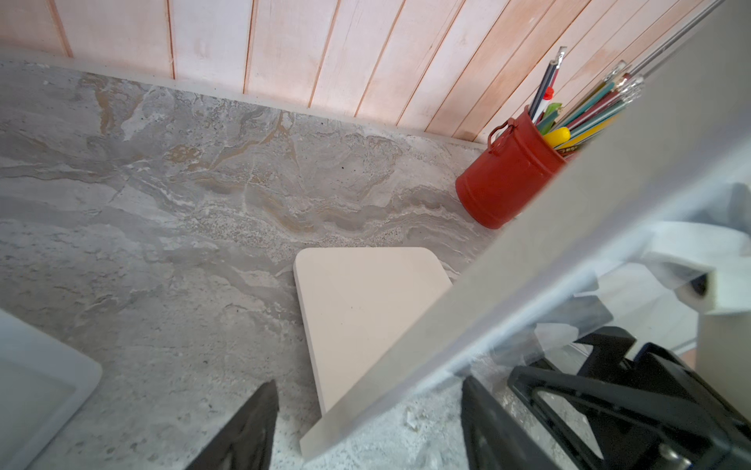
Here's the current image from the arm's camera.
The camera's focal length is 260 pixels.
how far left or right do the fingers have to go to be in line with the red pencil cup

168 millimeters to the right

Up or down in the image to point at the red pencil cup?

up

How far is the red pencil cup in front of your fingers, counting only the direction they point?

approx. 238 millimeters

